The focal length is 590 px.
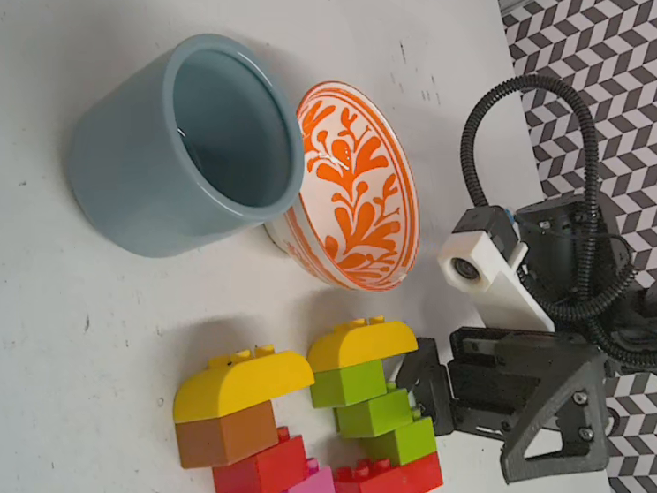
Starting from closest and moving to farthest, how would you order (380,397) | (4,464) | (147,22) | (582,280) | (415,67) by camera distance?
(4,464) → (147,22) → (380,397) → (582,280) → (415,67)

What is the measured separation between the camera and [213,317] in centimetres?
31.9

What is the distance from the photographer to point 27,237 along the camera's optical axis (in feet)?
0.826

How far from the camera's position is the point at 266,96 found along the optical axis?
11.17 inches

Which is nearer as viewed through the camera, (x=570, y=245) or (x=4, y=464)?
(x=4, y=464)

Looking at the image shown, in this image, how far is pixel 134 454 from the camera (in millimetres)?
270

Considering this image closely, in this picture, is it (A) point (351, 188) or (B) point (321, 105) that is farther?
(A) point (351, 188)

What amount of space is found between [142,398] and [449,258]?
0.696 feet

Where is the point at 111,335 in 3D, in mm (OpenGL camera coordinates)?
(-94, -37, -273)

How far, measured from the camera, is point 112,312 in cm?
27.5

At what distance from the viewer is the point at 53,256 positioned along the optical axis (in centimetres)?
25.8

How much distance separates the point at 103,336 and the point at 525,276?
26.8 centimetres

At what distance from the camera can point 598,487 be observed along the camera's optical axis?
0.695m

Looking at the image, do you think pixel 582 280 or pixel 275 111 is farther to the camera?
pixel 582 280

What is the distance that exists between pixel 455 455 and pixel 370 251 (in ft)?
0.635

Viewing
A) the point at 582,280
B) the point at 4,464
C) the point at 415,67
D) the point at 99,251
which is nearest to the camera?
the point at 4,464

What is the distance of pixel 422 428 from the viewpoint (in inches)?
14.62

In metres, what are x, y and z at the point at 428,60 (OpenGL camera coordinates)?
(0.110, 0.183, -0.612)

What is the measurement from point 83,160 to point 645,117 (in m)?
0.743

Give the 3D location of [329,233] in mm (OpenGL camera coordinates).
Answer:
(4, 7, -384)

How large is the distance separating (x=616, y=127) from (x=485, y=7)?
0.779ft

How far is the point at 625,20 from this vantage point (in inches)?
30.47

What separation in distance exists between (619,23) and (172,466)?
78.5 centimetres
